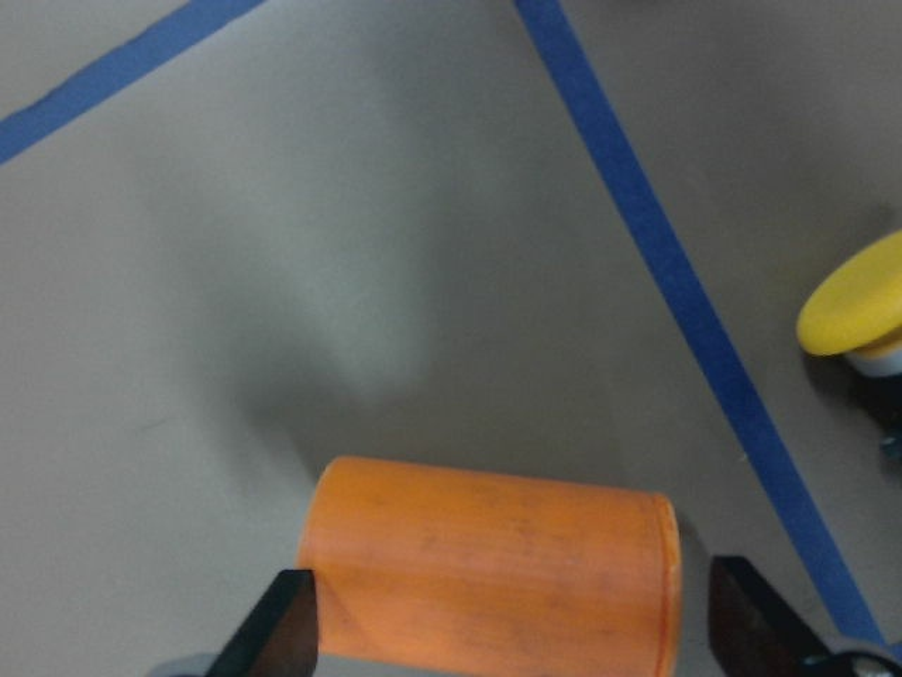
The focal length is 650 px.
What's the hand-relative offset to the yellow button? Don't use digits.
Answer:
Right by three inches, up by three inches, back by zero inches.
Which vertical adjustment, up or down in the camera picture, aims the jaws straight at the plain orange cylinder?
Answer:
Up.
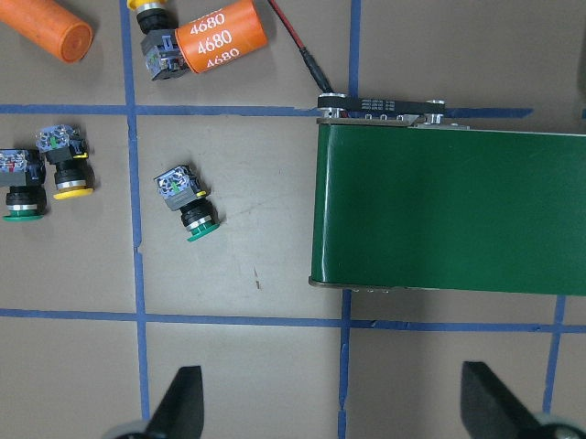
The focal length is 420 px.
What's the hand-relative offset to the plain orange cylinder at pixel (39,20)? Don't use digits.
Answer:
Left by ten inches, up by nine inches, forward by eleven inches.
